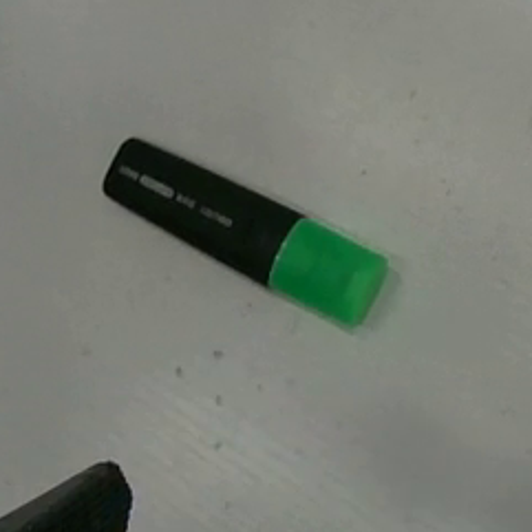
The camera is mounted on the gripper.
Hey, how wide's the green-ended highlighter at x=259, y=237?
About 2.5cm, judging by the image.
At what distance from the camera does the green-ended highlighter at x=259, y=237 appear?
Its depth is about 28.6cm.
